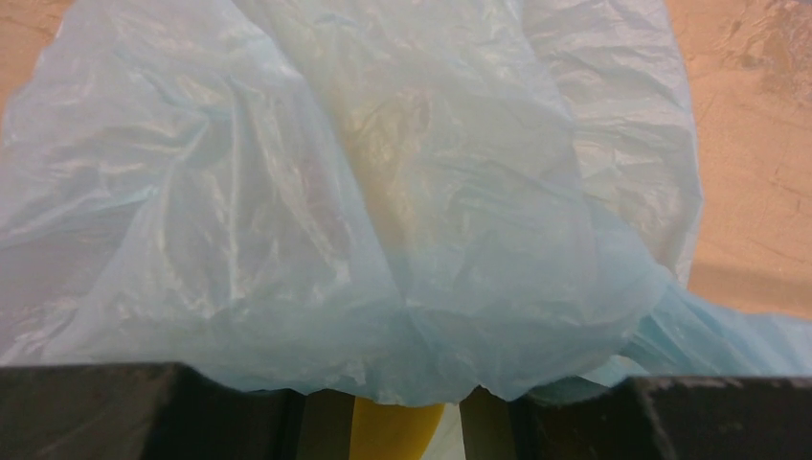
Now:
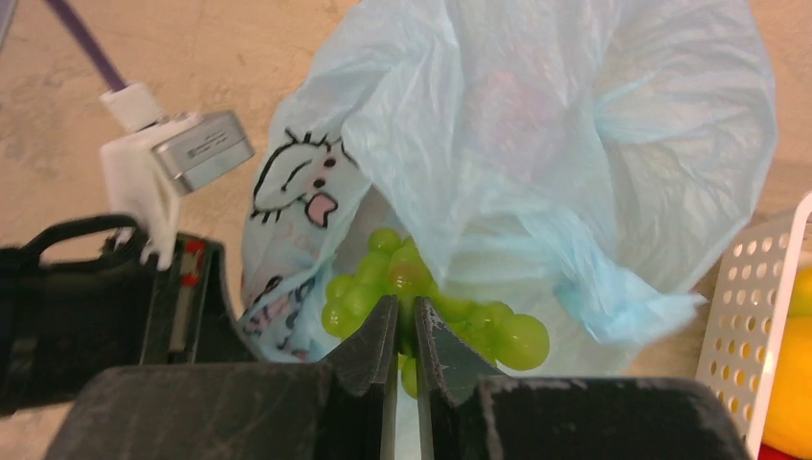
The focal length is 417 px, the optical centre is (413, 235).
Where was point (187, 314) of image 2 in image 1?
moved
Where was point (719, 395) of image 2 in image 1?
out of view
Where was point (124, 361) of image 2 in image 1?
moved
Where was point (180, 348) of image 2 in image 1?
moved
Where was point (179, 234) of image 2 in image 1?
moved
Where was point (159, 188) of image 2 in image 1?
moved
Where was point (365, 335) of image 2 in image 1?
on the gripper
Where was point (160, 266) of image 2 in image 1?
out of view
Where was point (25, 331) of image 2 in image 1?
moved
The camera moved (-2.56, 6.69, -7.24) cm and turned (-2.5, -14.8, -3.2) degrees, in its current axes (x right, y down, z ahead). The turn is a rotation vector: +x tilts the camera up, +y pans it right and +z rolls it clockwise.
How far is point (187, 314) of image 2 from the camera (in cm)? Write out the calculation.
Match in image 1: it moved, so can't triangulate
Depth by eye: about 18.4 cm
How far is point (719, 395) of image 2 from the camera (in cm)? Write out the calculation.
Match in image 1: out of view, so can't triangulate
Depth by eye: about 23.2 cm
